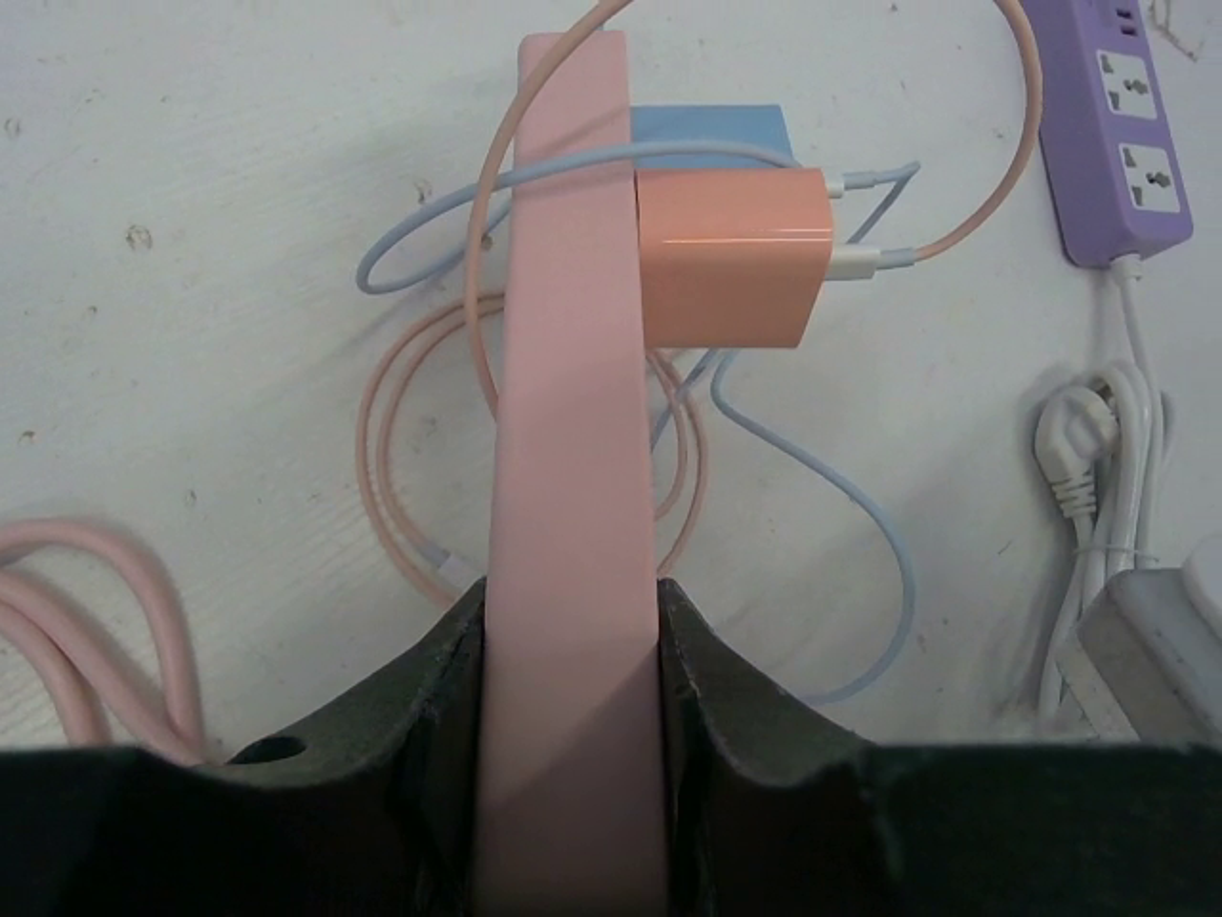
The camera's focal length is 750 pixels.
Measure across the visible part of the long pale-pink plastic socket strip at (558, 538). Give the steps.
Physical span ≈ 2.5 cm
Edges: (491, 538), (652, 538)
Span in pixels = 652 - 491 = 161 px
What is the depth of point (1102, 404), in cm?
31.8
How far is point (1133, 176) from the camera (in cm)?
34.8
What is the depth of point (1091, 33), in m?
0.357
